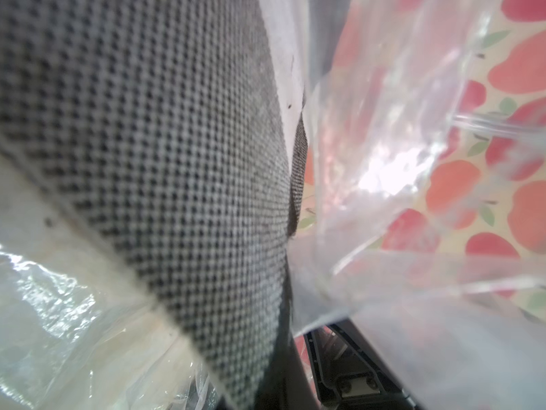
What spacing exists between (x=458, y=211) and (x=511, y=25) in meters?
0.40

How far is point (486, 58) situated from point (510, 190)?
0.34m

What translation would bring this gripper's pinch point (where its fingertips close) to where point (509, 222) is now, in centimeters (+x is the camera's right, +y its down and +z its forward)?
(64.4, -0.6, 54.3)

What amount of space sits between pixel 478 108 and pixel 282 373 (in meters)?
0.89

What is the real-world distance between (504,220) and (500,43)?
0.42 m

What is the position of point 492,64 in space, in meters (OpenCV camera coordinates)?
(0.512, -0.308, 0.542)

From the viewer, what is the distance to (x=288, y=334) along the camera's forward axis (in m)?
0.08

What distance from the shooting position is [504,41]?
0.49 meters

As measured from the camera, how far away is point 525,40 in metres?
0.48

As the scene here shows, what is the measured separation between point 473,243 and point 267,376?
0.79 m

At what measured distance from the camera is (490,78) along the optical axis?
0.57 meters

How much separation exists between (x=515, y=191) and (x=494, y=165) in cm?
8.2

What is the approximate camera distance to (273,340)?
73 mm

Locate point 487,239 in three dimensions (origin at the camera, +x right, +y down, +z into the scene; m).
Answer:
(0.582, 0.088, 0.640)

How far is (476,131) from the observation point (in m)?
0.66

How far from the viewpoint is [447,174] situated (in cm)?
67.3

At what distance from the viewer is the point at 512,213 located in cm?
64.0

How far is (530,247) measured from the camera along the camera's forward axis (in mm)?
620

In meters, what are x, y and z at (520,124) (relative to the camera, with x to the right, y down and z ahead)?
(0.685, -0.210, 0.648)
